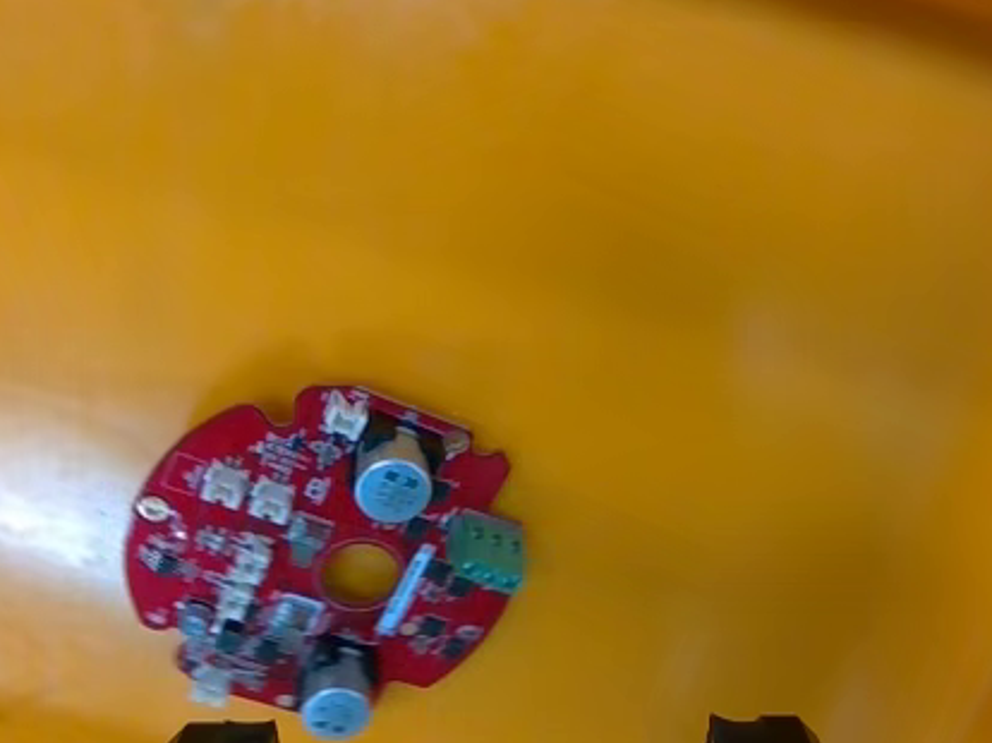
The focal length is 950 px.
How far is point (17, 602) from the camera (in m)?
0.236
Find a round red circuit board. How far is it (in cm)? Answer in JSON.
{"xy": [319, 562], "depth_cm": 22.1}
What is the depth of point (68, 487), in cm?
22.5
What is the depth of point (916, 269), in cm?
20.5
